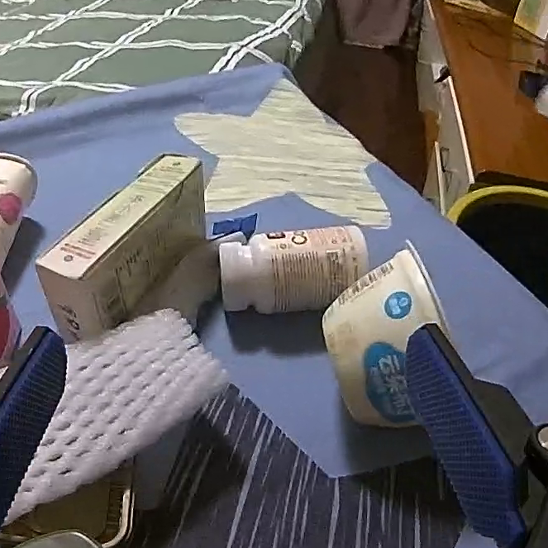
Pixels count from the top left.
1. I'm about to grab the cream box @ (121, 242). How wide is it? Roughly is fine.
About 0.06 m, judging by the image.
